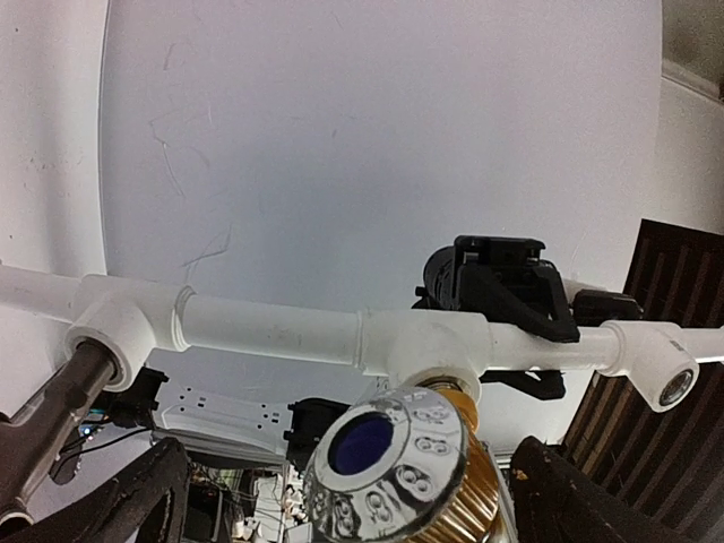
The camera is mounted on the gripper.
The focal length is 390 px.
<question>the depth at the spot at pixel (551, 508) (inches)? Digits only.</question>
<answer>2.7</answer>
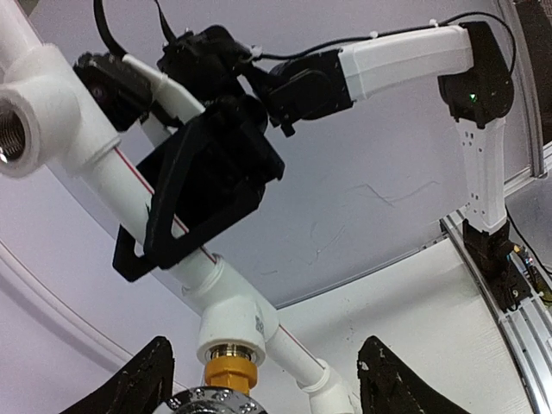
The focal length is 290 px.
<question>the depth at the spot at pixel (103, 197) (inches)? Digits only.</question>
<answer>4.9</answer>
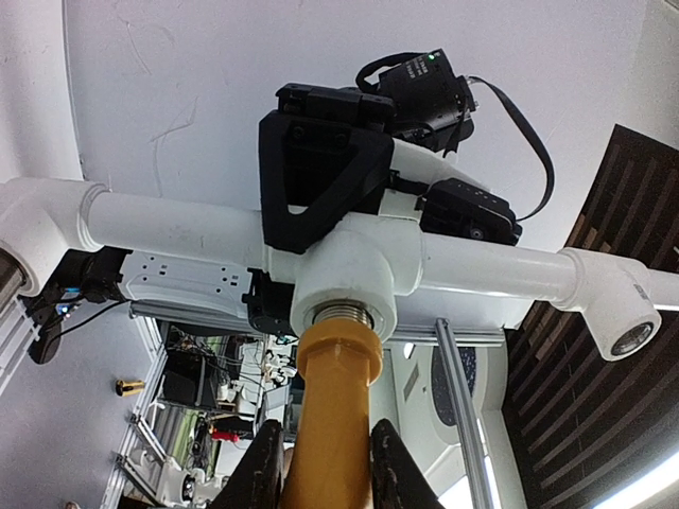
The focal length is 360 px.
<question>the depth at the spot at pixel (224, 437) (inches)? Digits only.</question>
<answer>147.9</answer>
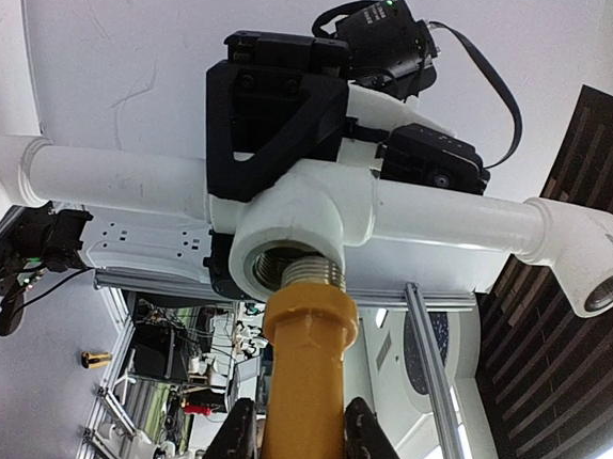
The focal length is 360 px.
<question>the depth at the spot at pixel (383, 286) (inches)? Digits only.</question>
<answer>31.1</answer>
